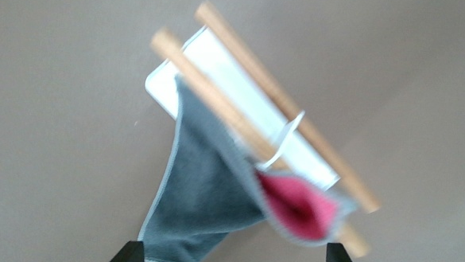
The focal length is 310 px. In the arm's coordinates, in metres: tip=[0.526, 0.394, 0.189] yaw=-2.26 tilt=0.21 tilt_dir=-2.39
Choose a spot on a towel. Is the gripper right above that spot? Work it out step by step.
Towel: pixel (215, 193)
Going straight down, the gripper lands at: (214, 170)
Error right in the image ≈ -0.001 m
Error up in the image ≈ -0.028 m
Image right, in the arm's axes = (cos(yaw), sin(yaw)) = (cos(-2.26), sin(-2.26)) = (-0.636, -0.772)
Image up, in the arm's axes = (-sin(yaw), cos(yaw)) = (0.772, -0.636)
Move = error right × image right + error up × image up = -0.001 × (-0.636, -0.772) + (-0.028) × (0.772, -0.636) = (-0.021, 0.019) m
Target = tip + move = (0.526, 0.394) + (-0.021, 0.019) = (0.505, 0.413) m
Length of the move = √((-0.021)² + 0.019²) = 0.028 m
Lined up (within 0.02 m)? 0.028 ≥ 0.02, so no
